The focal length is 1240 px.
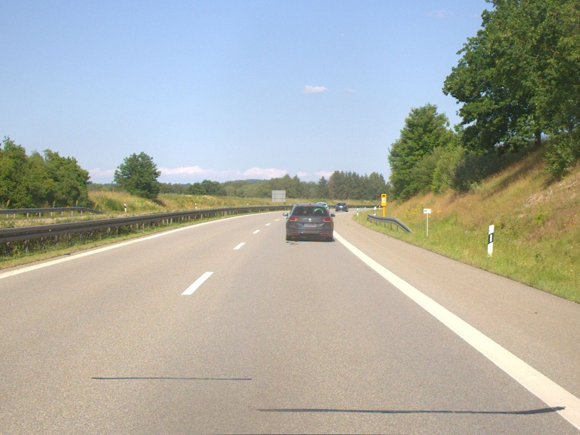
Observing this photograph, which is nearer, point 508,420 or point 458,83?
point 508,420

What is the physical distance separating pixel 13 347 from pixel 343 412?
4.47 m

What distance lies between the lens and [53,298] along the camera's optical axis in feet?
58.1

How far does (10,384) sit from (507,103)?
67.6 m

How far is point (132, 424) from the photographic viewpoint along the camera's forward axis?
8.22 m

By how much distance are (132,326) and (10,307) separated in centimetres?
258

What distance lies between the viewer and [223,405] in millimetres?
9066

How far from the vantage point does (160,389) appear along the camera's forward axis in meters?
9.80

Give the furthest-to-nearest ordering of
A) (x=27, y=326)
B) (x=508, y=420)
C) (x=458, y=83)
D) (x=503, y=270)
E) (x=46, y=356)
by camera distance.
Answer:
(x=458, y=83) > (x=503, y=270) > (x=27, y=326) > (x=46, y=356) > (x=508, y=420)

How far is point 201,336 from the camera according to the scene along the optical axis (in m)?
13.5

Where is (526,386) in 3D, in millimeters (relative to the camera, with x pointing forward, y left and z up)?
(10213, -1943, -1379)

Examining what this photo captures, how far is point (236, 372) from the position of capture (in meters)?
10.6

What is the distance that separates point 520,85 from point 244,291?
47.1 meters

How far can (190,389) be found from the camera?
980cm

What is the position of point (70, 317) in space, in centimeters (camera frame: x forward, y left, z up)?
(1513, 267, -120)

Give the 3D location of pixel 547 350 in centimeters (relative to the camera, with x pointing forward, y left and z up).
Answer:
(1275, -264, -136)

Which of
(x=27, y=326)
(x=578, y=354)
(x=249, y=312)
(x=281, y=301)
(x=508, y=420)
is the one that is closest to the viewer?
(x=508, y=420)

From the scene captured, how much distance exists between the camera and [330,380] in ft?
33.9

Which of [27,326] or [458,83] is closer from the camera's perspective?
[27,326]

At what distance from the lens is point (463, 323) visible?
15404mm

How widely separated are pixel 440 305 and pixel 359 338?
459 cm

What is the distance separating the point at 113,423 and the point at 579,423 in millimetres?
3179

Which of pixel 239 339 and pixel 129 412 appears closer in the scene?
pixel 129 412
